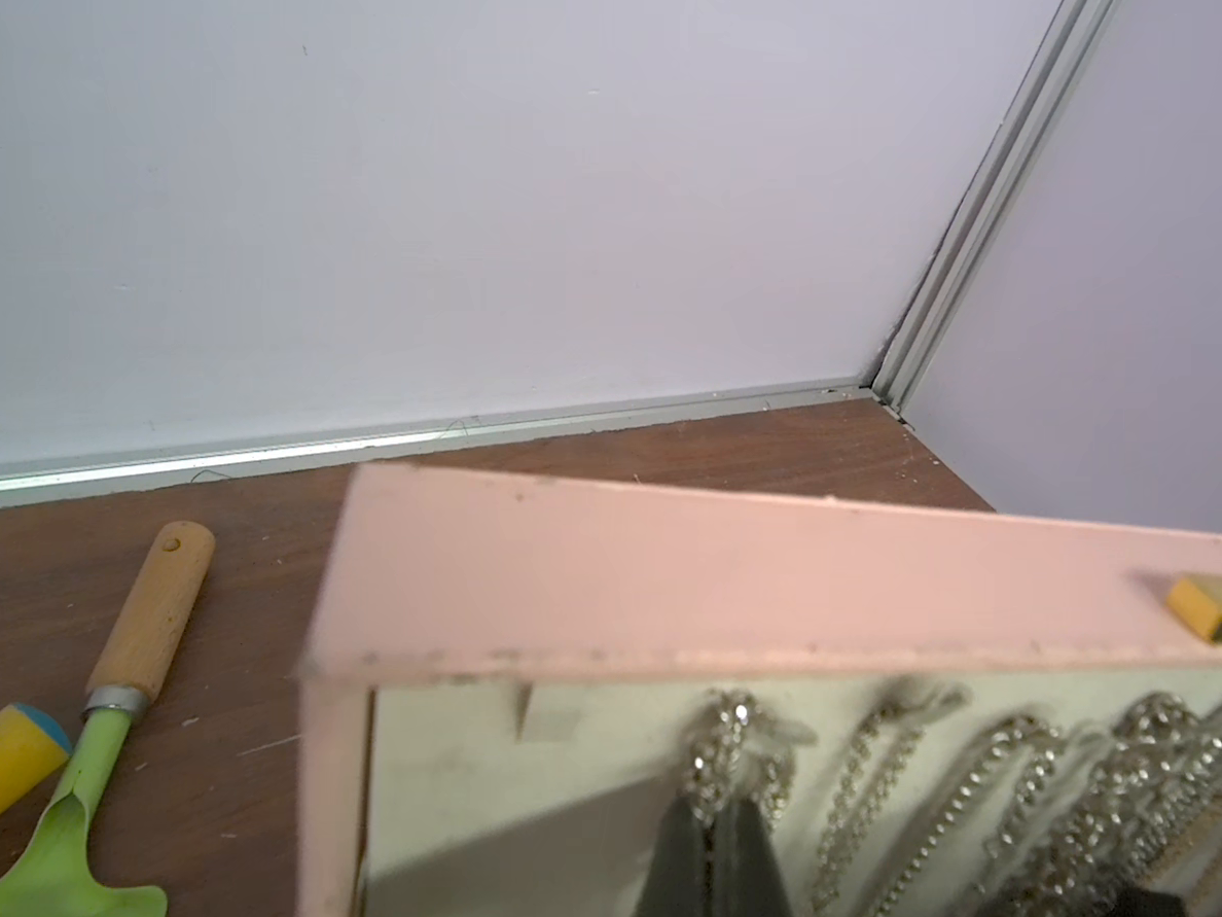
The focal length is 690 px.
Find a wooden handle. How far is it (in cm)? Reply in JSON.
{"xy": [145, 636], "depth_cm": 28.5}
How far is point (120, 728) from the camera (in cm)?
26.3
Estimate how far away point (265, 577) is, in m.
0.34
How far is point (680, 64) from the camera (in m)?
0.42
